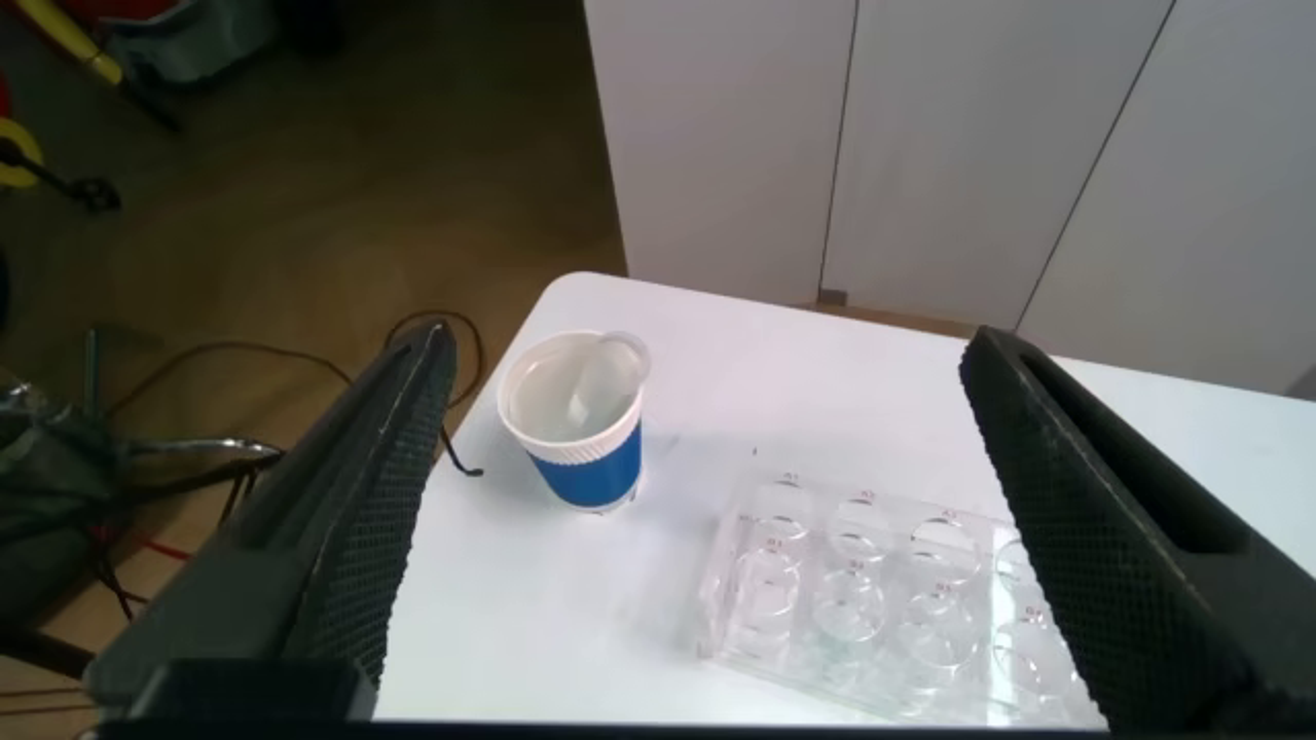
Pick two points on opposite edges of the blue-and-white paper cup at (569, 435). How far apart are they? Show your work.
Physical size ~ 9.9 cm
Edge pixels: (564, 503), (577, 332)
Size in the image = sqrt((577 - 564)**2 + (503 - 332)**2) = 171 px
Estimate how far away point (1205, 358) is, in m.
1.001
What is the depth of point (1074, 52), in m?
0.907
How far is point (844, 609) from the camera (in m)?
0.291
